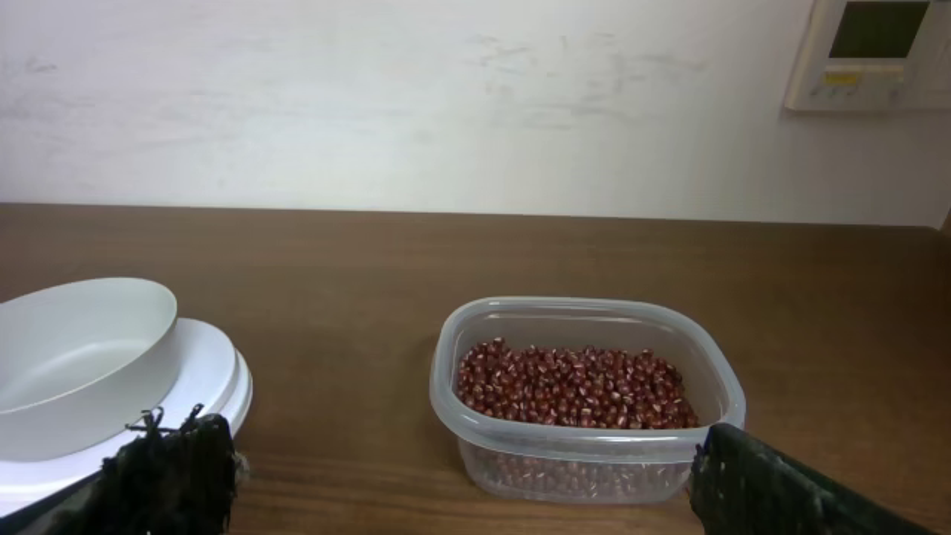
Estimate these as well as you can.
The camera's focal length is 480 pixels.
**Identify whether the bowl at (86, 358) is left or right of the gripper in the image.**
Left.

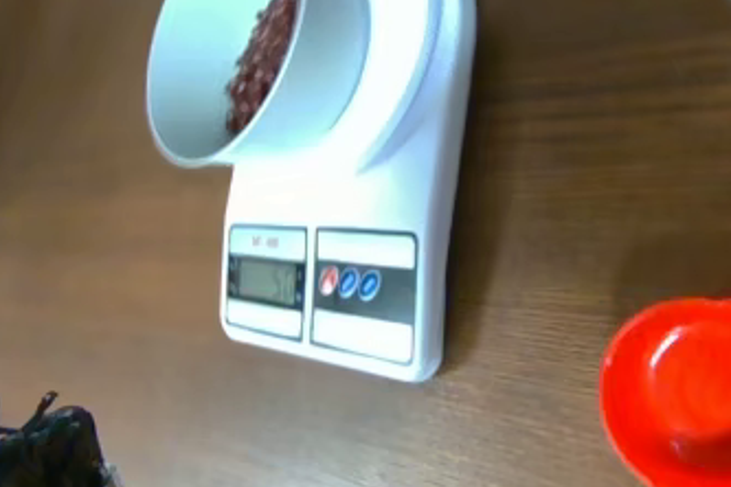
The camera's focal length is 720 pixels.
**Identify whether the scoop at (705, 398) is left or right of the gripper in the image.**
Right.

